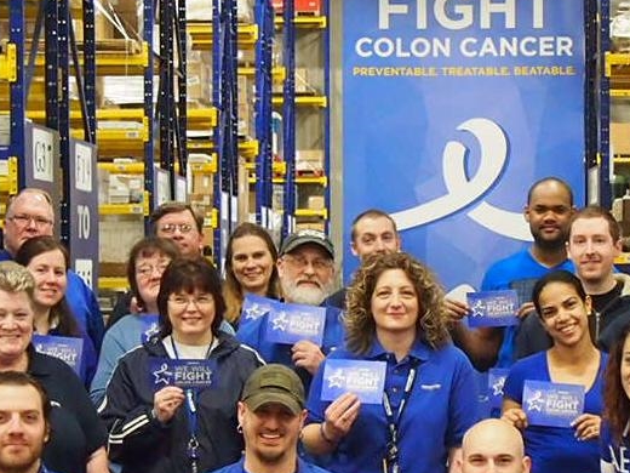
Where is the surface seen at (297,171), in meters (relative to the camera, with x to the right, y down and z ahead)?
(-0.20, -0.75, 18.12)

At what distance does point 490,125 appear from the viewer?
7.06 meters

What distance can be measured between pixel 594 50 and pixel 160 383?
447cm

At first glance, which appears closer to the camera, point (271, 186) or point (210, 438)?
point (210, 438)

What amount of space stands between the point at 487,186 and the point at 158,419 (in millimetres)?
2409

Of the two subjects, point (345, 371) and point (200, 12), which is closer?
point (345, 371)

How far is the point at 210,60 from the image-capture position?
50.3 ft

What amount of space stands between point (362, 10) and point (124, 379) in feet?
8.46

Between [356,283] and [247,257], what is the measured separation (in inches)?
35.0

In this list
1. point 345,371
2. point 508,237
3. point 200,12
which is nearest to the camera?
point 345,371

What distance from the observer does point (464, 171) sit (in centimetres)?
708

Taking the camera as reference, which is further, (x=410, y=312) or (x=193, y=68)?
(x=193, y=68)

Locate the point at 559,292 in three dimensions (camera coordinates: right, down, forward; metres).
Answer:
(0.79, 0.18, 4.95)

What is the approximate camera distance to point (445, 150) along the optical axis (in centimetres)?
709

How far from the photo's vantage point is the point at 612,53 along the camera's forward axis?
37.7 feet

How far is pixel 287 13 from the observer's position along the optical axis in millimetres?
17298

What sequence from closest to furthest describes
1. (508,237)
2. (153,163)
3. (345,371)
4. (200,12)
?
1. (345,371)
2. (508,237)
3. (153,163)
4. (200,12)

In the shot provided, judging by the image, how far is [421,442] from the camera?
5045mm

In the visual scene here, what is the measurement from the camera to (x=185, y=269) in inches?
211

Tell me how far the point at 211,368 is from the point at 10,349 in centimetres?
71

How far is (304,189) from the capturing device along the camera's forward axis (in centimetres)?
1857

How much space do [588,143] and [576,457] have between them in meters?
4.44

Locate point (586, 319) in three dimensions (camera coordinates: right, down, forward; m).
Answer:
(0.89, 0.27, 5.01)
